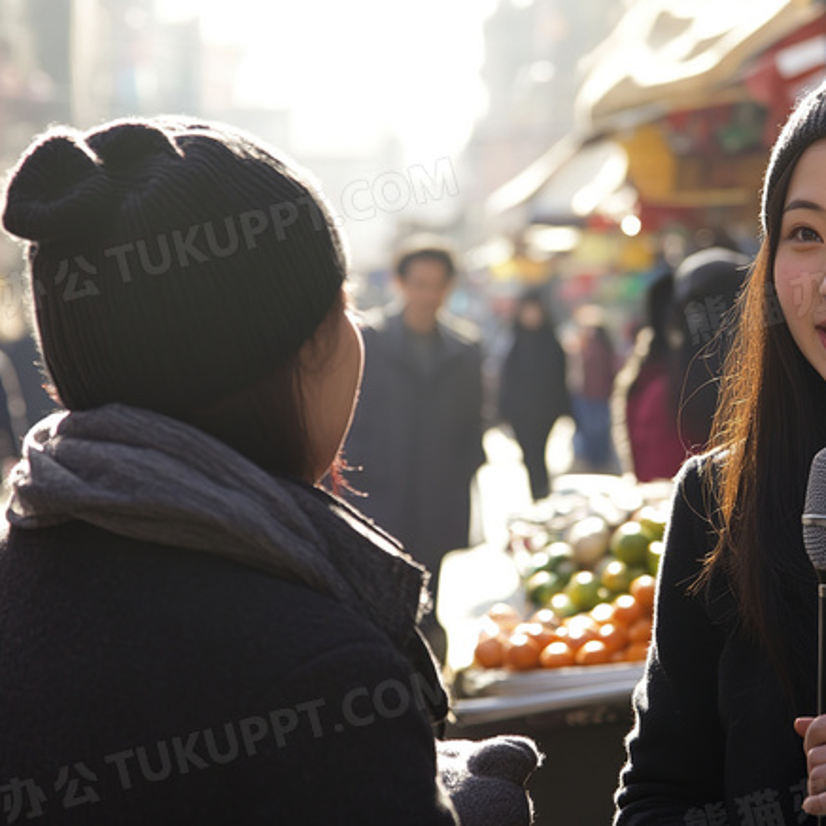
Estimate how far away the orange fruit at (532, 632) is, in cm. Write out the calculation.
Edges: (514, 630), (556, 637)
True span ~ 13.8 cm
Span in pixels = sqrt((556 - 514)**2 + (637 - 630)**2) = 43 px
Focal length ~ 1480 px
Distance = focal length * true span / span in pixels = 1480 * 13.8 / 43 = 475.0 cm
